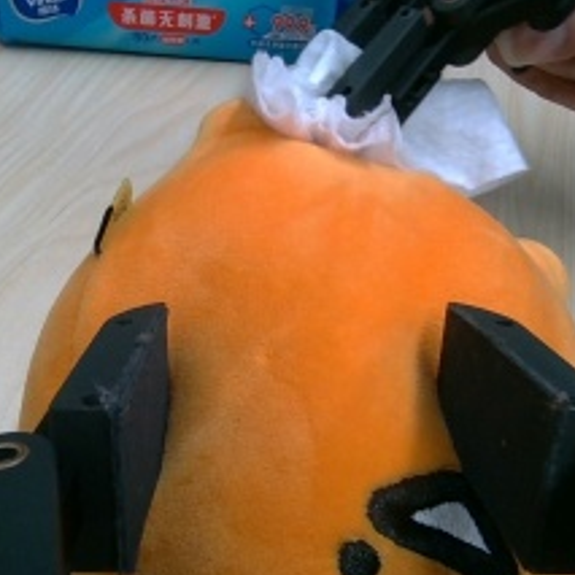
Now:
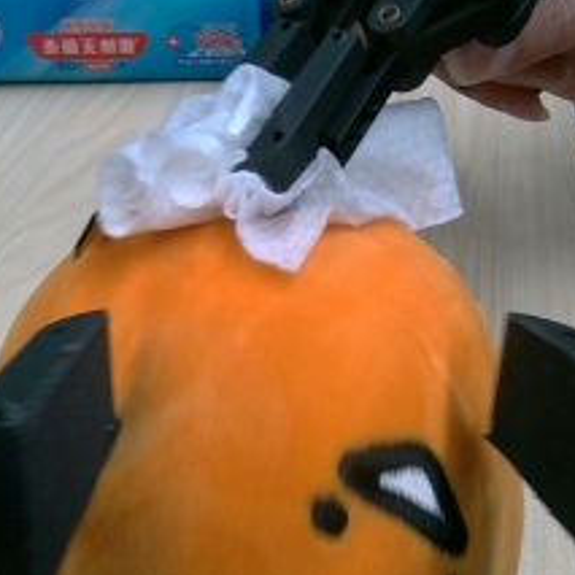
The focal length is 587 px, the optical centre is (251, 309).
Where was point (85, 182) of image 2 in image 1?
[155, 148]
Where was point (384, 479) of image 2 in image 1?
moved
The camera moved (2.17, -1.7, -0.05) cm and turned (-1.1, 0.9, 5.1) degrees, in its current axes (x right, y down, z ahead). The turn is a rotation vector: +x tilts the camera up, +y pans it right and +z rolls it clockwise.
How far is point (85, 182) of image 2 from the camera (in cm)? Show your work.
Same point in image 1: (155, 148)
Lens distortion: small
Corrected for the turn = (155, 148) rotated by (1.1, -0.9, -5.1) degrees = (130, 145)
Disparity in x = 130 - 85 = 45 px
Pixels from centre = 130 - 251 = -121 px
Depth = (focal length * move right - pixels from centre * move ahead) / disparity = (587 * 2.17 - (-121) * (-0.05)) / 45 = (1273.79 - 6.05) / 45 = 1267.74 / 45 = 28.2 cm
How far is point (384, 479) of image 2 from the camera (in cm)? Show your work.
Same point in image 1: it moved, so can't triangulate
Depth by eye ≈ 9.6 cm
